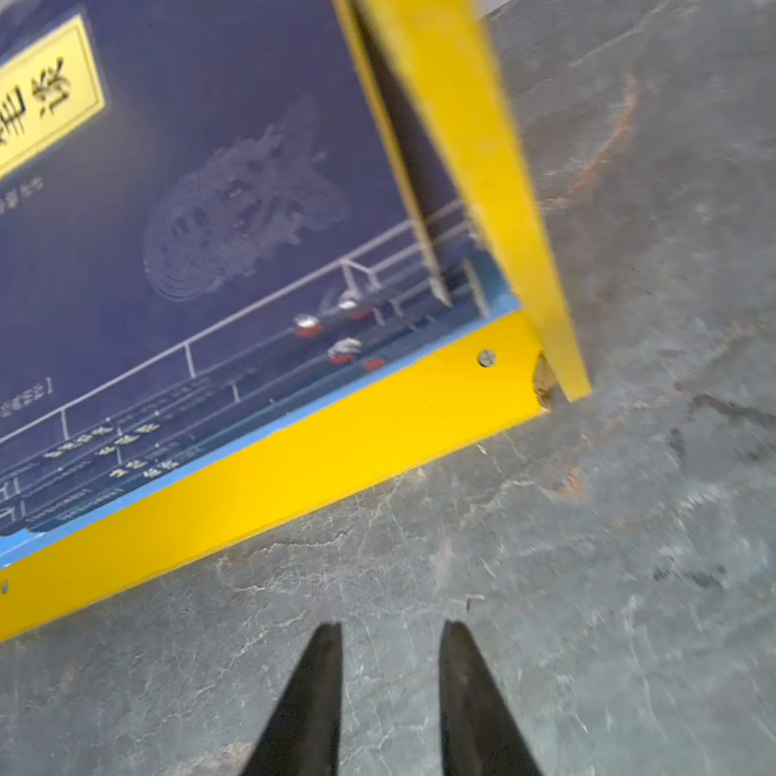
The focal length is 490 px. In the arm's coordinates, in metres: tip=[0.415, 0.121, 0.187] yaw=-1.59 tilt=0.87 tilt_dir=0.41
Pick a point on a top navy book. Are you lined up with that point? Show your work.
Top navy book: pixel (129, 160)
Spot straight below the gripper: (540, 580)
Offset right in the picture: about -0.070 m
Offset up in the picture: about 0.116 m
Picture right, in the arm's axes = (cos(yaw), sin(yaw)) = (cos(-1.59), sin(-1.59)) = (-0.019, -1.000)
Picture up, in the arm's axes = (-sin(yaw), cos(yaw)) = (1.000, -0.019)
Move = offset right * picture right + offset up * picture up = -0.070 * (-0.019, -1.000) + 0.116 * (1.000, -0.019) = (0.117, 0.068) m
Goal = tip + move = (0.415, 0.121) + (0.117, 0.068) = (0.532, 0.189) m
Length of the move = sqrt(0.117^2 + 0.068^2) = 0.135 m
Lined up (within 0.02 m)? 0.135 >= 0.02, so no
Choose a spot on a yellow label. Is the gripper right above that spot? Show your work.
Yellow label: pixel (41, 94)
Spot straight below the gripper: (540, 580)
Offset right in the picture: about -0.103 m
Offset up in the picture: about 0.142 m
Picture right, in the arm's axes = (cos(yaw), sin(yaw)) = (cos(-1.59), sin(-1.59)) = (-0.019, -1.000)
Picture up, in the arm's axes = (-sin(yaw), cos(yaw)) = (1.000, -0.019)
Move = offset right * picture right + offset up * picture up = -0.103 * (-0.019, -1.000) + 0.142 * (1.000, -0.019) = (0.144, 0.100) m
Goal = tip + move = (0.415, 0.121) + (0.144, 0.100) = (0.559, 0.221) m
Length of the move = sqrt(0.144^2 + 0.100^2) = 0.175 m
Lined up (within 0.02 m)? 0.175 >= 0.02, so no
